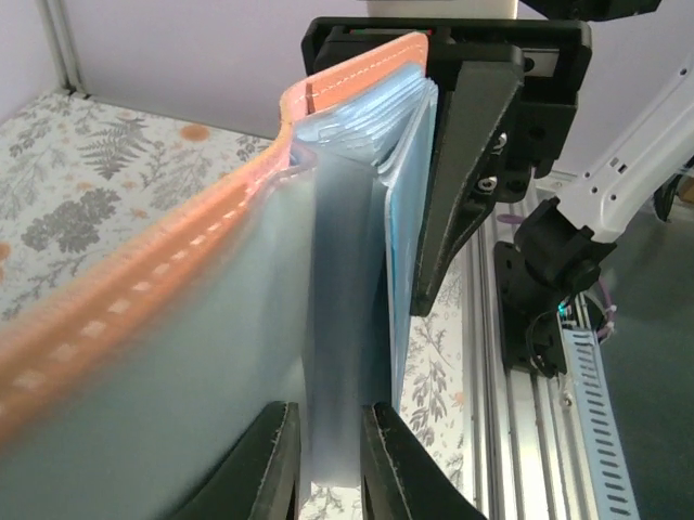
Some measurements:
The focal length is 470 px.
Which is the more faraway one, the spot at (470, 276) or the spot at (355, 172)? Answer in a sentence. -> Between the spot at (355, 172) and the spot at (470, 276), the one that lies farther from the camera is the spot at (470, 276).
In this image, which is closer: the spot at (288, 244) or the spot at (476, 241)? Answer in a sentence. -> In this photo, of the spot at (288, 244) and the spot at (476, 241), the one closer to the camera is the spot at (288, 244).
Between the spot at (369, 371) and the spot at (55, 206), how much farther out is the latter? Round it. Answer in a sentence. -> The spot at (55, 206) sits deeper in the scene than the spot at (369, 371), by 19 in.
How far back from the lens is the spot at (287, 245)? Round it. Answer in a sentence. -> The camera is separated from the spot at (287, 245) by 3 in.
